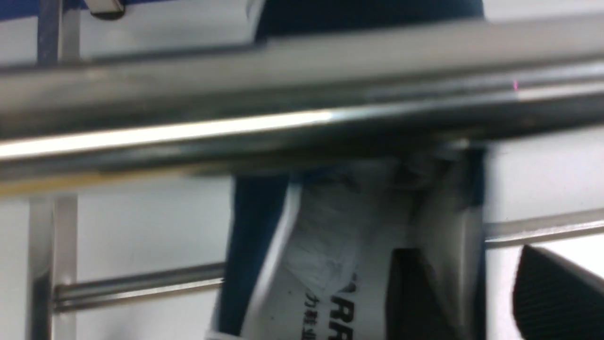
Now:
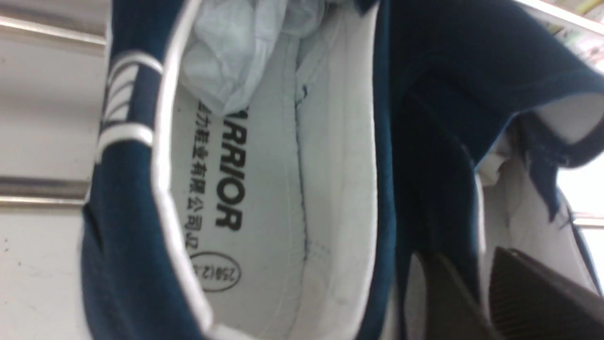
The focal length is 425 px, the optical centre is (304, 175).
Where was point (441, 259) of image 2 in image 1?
on the gripper
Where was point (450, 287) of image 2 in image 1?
on the gripper
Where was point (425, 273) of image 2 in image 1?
on the gripper
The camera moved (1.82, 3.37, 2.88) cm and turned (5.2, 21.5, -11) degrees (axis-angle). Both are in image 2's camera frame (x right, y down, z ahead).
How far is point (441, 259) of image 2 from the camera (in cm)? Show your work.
Same point in image 1: it moves with the camera, so can't triangulate
Estimated depth: about 10.6 cm
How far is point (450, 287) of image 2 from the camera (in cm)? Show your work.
Same point in image 1: it moves with the camera, so can't triangulate
Estimated depth: about 9.5 cm
